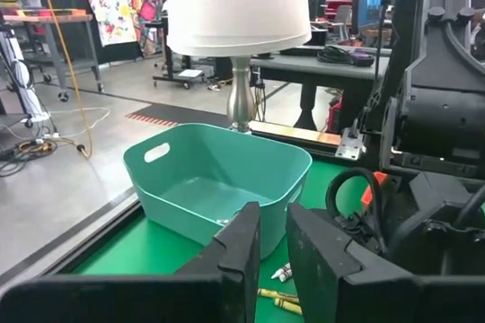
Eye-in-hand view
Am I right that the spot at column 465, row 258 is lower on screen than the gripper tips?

Yes

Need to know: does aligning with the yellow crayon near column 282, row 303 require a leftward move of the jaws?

No

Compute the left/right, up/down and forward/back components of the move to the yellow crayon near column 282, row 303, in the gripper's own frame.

Right by 3.2 cm, down by 22.7 cm, forward by 18.0 cm

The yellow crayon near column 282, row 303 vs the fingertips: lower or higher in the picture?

Lower

